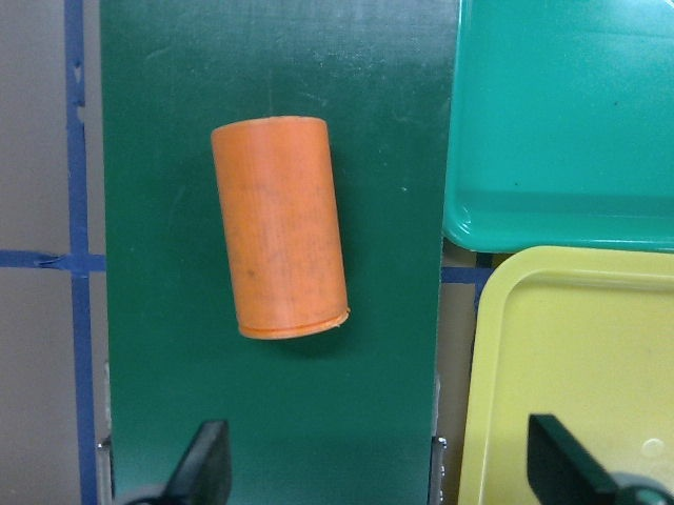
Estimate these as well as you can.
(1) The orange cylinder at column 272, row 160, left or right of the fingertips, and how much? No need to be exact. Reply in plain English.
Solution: I need to move sideways to line up with the orange cylinder, and the move is 35 mm left.
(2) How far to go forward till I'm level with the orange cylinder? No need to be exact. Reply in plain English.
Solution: Depth-wise, along the approach, the orange cylinder lies in front of the fingers by 22 mm.
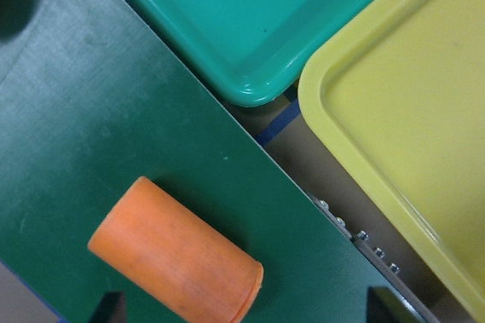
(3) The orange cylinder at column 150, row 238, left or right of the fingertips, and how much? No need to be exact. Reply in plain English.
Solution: I need to move sideways to line up with the orange cylinder at column 150, row 238, and the move is 42 mm left.
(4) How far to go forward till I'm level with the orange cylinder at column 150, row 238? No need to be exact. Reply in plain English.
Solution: Depth-wise, along the approach, the orange cylinder at column 150, row 238 lies in front of the fingers by 28 mm.
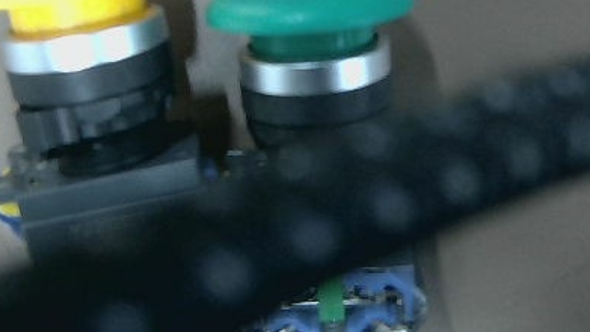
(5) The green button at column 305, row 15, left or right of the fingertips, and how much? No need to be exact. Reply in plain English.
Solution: I need to move sideways to line up with the green button at column 305, row 15, and the move is 19 mm left.
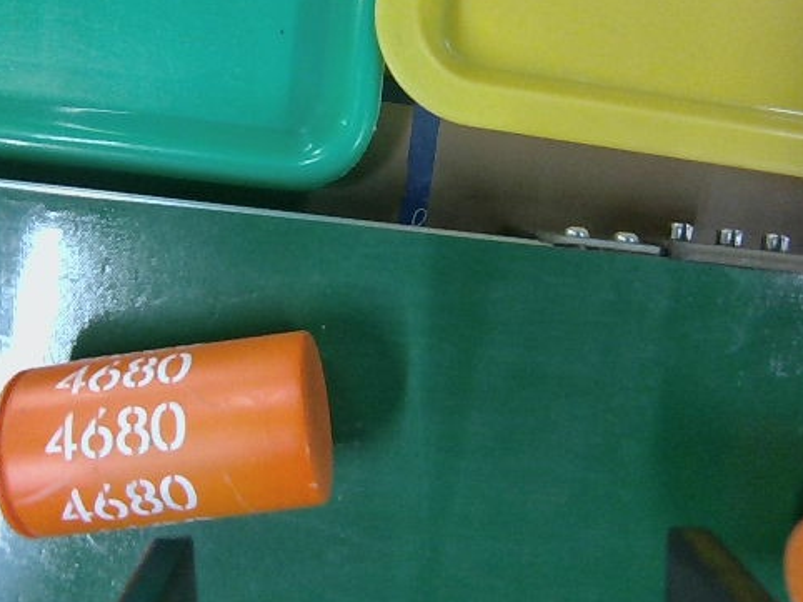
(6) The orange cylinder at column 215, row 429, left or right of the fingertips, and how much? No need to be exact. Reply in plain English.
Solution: I need to move sideways to line up with the orange cylinder at column 215, row 429, and the move is 50 mm left.
